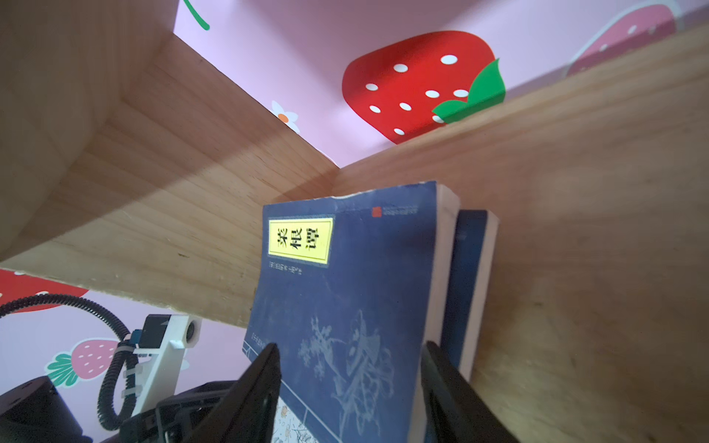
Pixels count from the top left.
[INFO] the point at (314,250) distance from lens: 7.1 inches.
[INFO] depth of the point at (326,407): 5.2 inches.
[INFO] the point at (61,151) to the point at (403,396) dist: 8.7 inches.
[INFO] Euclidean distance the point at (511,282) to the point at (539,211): 1.6 inches.
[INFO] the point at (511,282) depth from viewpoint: 5.1 inches.
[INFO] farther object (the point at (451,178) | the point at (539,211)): The point at (451,178).
